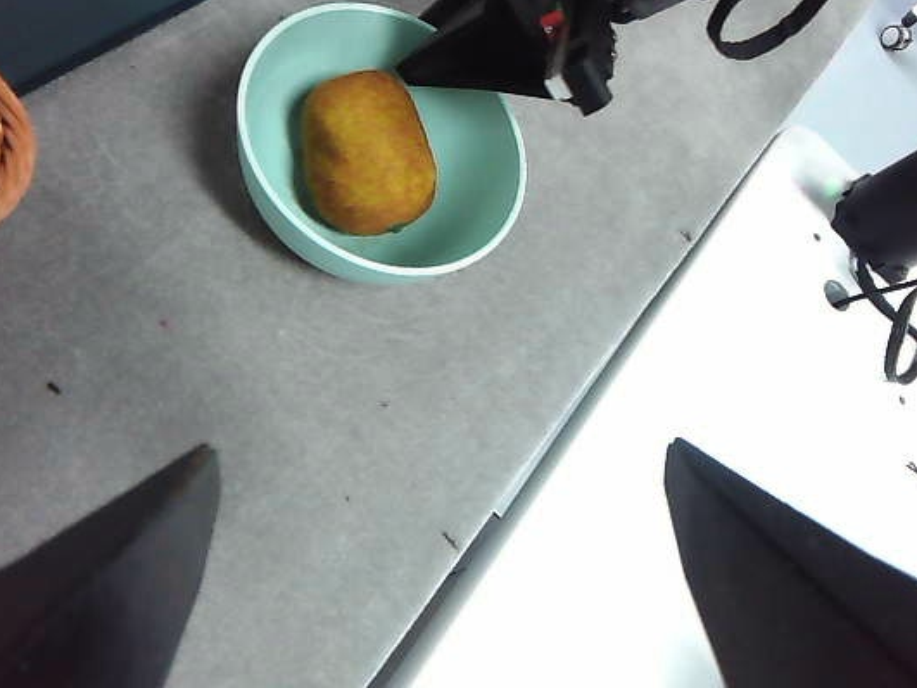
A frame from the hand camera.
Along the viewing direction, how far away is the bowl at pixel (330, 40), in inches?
About 13.1 in.

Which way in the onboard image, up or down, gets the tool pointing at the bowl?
Up.

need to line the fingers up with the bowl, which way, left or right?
Left.

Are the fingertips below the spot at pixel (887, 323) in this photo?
Yes.

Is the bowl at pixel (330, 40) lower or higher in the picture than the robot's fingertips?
Higher.

